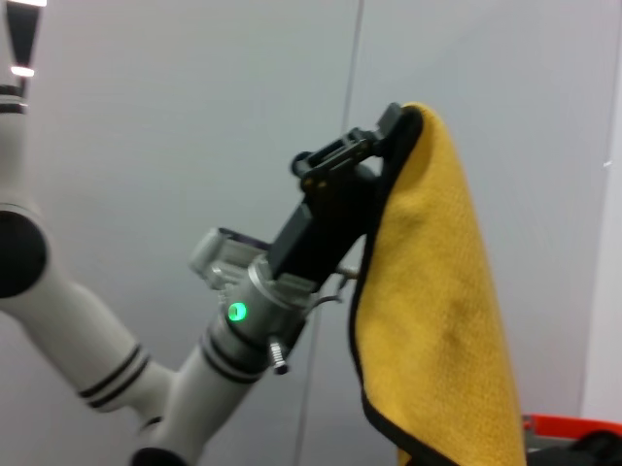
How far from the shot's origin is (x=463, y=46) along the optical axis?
2.797ft

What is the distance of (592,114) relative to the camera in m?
0.897

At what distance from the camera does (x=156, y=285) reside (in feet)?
2.565

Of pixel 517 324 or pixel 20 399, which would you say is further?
pixel 517 324

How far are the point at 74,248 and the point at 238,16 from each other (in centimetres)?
37.7

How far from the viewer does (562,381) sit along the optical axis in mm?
887

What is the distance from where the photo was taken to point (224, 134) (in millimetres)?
802

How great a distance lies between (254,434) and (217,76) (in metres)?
0.489

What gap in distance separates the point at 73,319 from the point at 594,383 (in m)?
0.734

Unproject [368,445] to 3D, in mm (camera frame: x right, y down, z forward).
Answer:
(72, 296, 831)

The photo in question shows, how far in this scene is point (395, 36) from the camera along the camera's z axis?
830mm

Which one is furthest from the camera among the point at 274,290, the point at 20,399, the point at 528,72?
the point at 528,72

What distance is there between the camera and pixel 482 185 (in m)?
0.865

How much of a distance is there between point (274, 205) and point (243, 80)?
17.5cm

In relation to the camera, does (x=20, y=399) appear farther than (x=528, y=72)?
No

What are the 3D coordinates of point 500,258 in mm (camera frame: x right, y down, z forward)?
(269, 35, 872)

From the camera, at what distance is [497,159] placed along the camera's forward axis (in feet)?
2.847

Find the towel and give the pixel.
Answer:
(437, 302)
